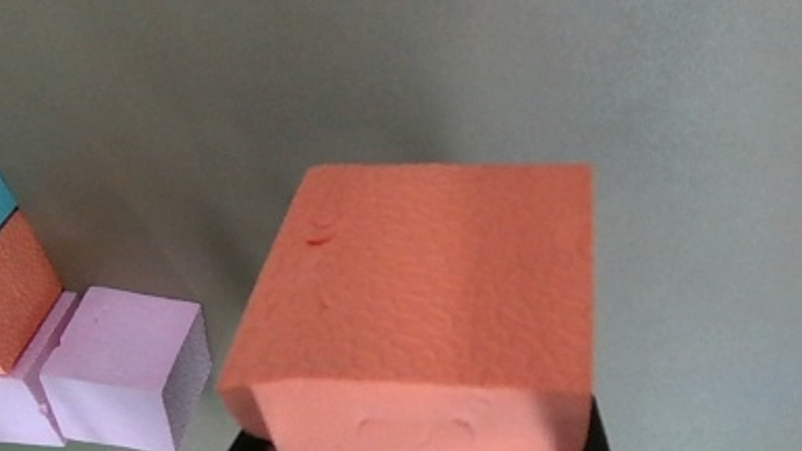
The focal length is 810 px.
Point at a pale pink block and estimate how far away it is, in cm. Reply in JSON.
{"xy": [125, 377], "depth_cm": 40.5}
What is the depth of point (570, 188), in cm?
16.2
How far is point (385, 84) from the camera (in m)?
0.34
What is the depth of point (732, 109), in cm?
33.0
